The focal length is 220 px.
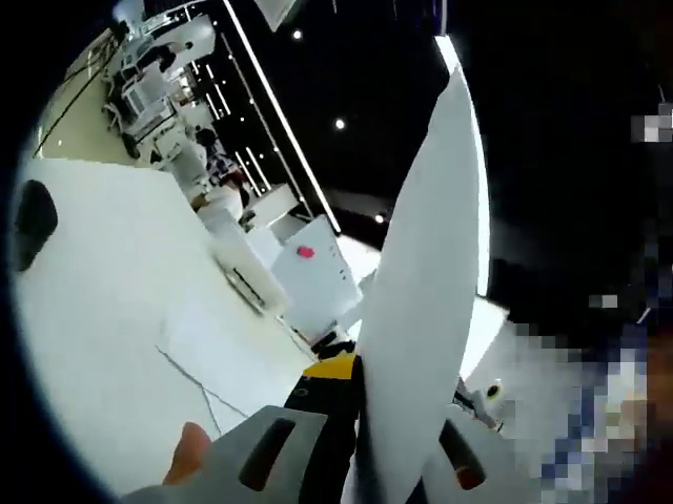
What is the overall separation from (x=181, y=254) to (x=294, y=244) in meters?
0.88

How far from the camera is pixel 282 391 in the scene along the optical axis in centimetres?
41.9

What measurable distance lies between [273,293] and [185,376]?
2.583 ft

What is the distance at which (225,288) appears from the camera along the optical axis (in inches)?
24.85

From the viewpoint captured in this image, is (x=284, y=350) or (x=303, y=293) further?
(x=303, y=293)

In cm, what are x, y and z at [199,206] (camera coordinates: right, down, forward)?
(-148.2, -44.7, 167.9)

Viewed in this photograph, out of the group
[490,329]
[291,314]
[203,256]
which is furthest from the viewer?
[490,329]

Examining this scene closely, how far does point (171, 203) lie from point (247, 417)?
695 mm

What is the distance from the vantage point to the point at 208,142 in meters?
1.89

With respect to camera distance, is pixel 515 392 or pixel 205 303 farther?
pixel 515 392

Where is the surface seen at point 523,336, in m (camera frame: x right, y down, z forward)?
(2.209, 1.098, 2.149)

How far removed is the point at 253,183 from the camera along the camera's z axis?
576.8cm

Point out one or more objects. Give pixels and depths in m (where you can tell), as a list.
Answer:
- loose sheet [225, 347]: 0.342 m
- table [94, 305]

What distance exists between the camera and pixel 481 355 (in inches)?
88.05

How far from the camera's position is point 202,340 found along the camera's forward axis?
0.27 meters

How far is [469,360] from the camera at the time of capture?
7.375 ft

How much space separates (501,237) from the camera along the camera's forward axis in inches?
84.02

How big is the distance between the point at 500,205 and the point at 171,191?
257.9cm
